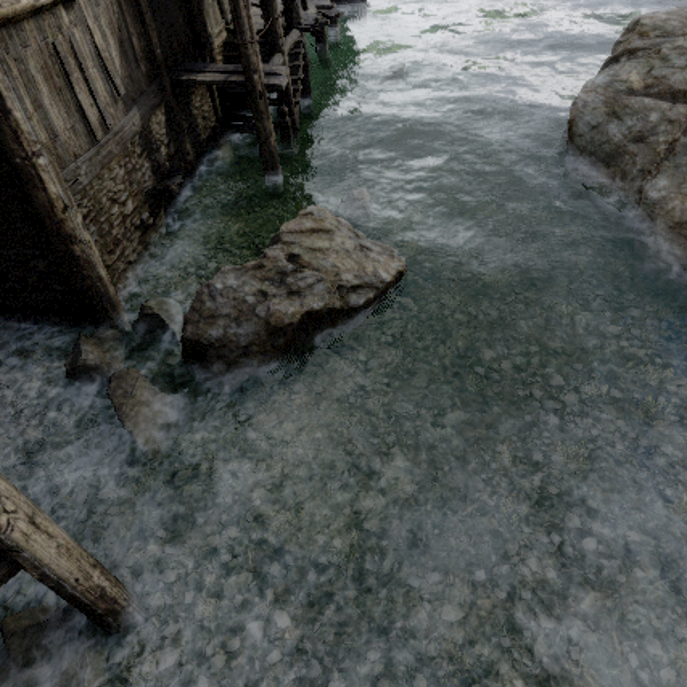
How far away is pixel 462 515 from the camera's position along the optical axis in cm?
704

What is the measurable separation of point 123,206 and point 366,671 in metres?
8.66

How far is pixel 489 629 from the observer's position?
20.0ft

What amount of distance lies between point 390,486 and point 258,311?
3.25m

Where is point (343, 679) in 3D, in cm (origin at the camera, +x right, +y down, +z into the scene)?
(-1, 368, 582)

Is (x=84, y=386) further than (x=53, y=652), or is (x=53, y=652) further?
(x=84, y=386)

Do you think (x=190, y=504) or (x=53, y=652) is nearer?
(x=53, y=652)

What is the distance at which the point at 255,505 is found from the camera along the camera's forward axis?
7237 mm

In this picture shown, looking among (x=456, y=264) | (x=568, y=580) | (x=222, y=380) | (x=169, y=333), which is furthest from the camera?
(x=456, y=264)

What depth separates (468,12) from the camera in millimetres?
23137

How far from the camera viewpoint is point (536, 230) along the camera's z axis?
11355 millimetres

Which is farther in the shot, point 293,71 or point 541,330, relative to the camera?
point 293,71

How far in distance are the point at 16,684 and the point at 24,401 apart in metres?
4.21

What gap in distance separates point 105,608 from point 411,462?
4.22 metres

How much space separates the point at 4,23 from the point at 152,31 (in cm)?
430

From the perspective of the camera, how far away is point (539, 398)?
8.26 meters

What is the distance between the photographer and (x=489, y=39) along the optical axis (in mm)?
20361

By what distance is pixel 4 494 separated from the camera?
424 centimetres

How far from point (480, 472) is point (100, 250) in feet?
24.4

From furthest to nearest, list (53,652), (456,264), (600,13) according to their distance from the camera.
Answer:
(600,13)
(456,264)
(53,652)

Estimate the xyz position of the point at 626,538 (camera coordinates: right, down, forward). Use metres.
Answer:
(3.56, 2.44, 6.69)

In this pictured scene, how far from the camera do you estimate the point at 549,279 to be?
10.2 m

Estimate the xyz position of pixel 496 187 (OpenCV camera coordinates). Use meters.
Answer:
(3.77, -3.88, 12.67)
